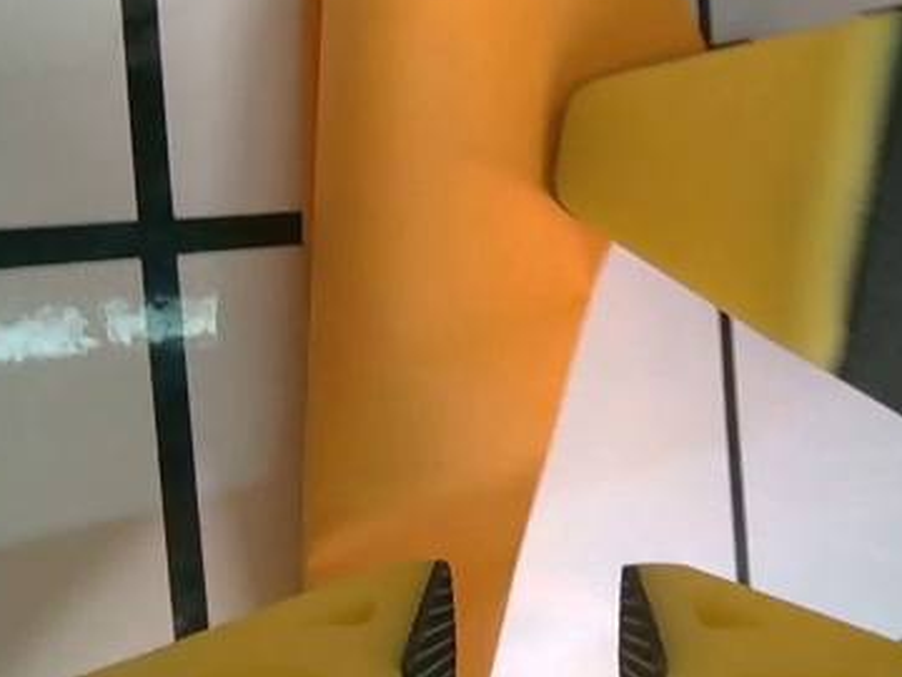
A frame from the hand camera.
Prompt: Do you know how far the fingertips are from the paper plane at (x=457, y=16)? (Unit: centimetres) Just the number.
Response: 7.1

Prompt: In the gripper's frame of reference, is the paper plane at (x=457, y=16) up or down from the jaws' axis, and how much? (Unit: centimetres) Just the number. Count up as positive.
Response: 4.3

